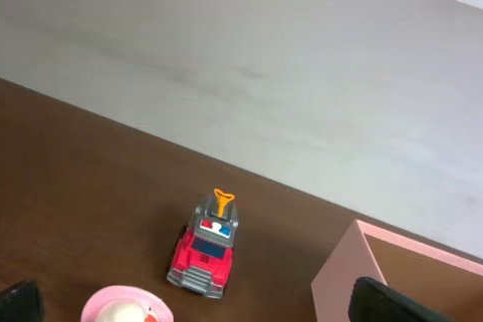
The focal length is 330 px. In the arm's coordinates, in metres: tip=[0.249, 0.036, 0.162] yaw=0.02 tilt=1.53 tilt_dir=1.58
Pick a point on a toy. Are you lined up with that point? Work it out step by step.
Toy: pixel (203, 255)
Going straight down, the gripper lands: below the image
Gap right in the image: about 0.046 m
Gap up in the image: about 0.172 m
Image right, in the arm's axes = (cos(yaw), sin(yaw)) = (cos(0.02), sin(0.02)) = (1.000, 0.020)
Image up, in the arm's axes = (-sin(yaw), cos(yaw)) = (-0.020, 1.000)
Move = gap right * image right + gap up * image up = 0.046 * (1.000, 0.020) + 0.172 * (-0.020, 1.000) = (0.043, 0.173) m
Target = tip + move = (0.249, 0.036) + (0.043, 0.173) = (0.292, 0.209) m
Length of the move = sqrt(0.043^2 + 0.173^2) = 0.178 m
Lined up (within 0.02 m)? 0.178 >= 0.02, so no
